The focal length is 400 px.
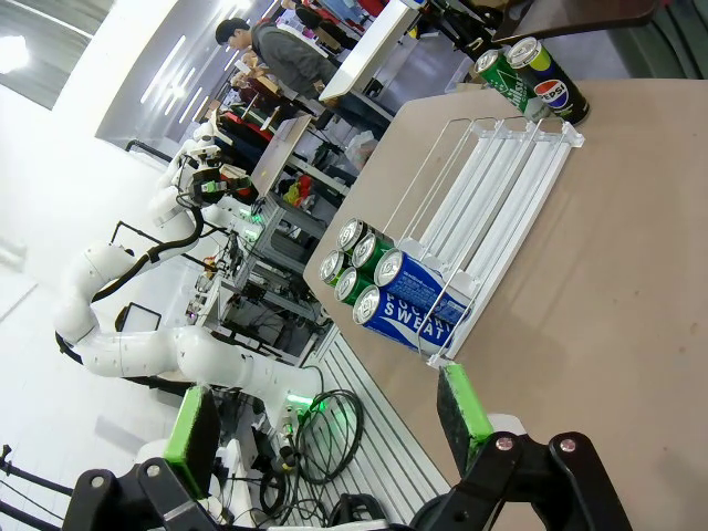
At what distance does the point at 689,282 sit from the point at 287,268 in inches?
108.70

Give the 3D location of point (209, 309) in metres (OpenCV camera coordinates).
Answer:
(-0.942, 0.227, 2.502)

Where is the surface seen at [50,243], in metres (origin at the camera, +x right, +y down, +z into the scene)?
(-3.211, -0.321, 3.385)

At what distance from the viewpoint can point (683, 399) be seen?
0.834 feet

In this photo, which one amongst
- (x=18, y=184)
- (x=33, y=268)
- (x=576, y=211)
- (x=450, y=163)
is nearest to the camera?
(x=576, y=211)

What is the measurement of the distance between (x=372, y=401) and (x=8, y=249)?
4469 millimetres

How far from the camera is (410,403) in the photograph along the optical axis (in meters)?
0.553

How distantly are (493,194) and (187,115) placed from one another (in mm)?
6164

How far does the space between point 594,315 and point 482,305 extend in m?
0.165

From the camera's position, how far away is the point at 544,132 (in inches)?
21.70

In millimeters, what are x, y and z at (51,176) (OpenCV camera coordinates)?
(-3097, -1001, 3197)

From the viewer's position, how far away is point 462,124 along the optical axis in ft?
2.525

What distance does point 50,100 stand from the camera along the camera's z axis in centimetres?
292.9

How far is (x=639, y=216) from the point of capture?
0.365 meters

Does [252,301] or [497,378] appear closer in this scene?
[497,378]

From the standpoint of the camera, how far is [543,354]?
409 millimetres

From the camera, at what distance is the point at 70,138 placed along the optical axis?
10.421 ft

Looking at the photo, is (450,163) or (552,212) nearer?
(552,212)

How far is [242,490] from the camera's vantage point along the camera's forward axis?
104.1 centimetres

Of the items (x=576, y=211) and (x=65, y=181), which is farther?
(x=65, y=181)

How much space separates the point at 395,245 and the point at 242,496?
88.7cm

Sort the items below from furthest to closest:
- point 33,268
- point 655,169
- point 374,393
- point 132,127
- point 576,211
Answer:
point 132,127
point 33,268
point 374,393
point 576,211
point 655,169

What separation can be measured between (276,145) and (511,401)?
278.6 cm
